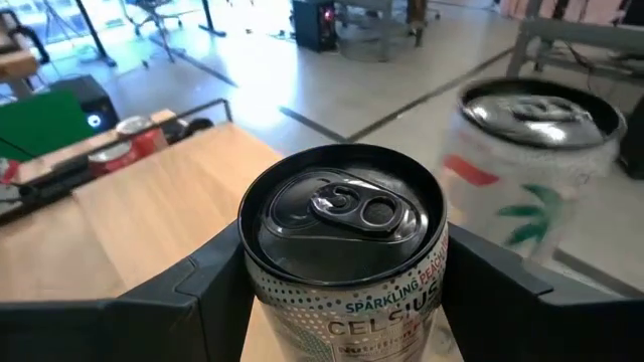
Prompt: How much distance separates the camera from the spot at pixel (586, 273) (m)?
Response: Roughly 1.32 meters

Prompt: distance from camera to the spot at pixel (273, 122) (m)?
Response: Roughly 2.41 meters

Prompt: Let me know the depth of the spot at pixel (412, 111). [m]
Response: Roughly 2.44 meters

